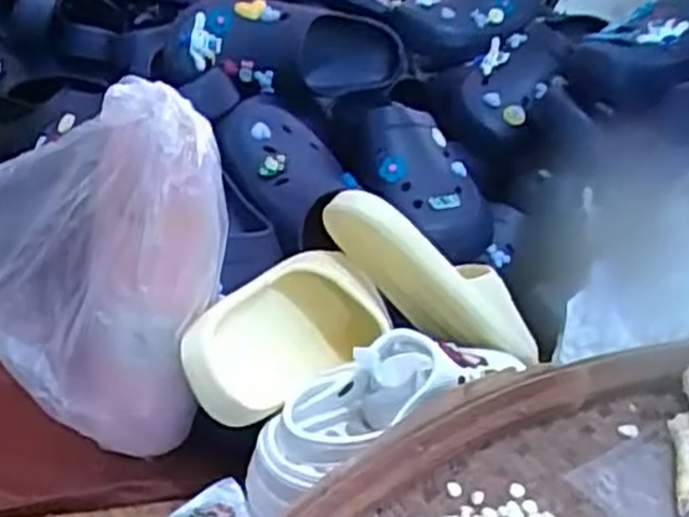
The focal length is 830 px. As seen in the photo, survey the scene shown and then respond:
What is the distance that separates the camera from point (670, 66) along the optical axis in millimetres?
910

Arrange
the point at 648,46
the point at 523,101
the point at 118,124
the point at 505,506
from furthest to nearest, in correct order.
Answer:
the point at 523,101
the point at 648,46
the point at 505,506
the point at 118,124

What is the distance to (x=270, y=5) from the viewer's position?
910mm

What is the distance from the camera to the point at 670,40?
0.901m

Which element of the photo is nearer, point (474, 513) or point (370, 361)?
point (474, 513)

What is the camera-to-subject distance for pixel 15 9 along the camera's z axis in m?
1.030

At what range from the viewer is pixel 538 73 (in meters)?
1.011

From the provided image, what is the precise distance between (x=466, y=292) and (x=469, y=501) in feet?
0.609

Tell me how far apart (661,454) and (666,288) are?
142mm

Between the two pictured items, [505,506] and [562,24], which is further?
[562,24]

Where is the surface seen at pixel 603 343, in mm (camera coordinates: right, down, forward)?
(216, 71, 697)

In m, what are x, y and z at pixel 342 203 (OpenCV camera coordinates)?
(-0.002, -0.043, 0.649)

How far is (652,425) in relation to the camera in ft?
2.138

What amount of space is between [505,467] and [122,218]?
1.046 ft

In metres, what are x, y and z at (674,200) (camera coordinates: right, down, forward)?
(0.294, -0.051, 0.744)

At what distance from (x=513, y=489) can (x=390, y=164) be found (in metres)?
0.339

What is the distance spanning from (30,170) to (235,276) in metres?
0.187

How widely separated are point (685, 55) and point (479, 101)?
235 mm

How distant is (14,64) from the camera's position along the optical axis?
3.372ft

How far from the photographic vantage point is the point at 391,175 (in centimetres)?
79.8

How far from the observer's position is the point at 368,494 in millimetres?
490

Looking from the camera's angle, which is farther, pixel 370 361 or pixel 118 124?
pixel 370 361

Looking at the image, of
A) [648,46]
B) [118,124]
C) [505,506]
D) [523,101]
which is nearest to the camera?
[118,124]
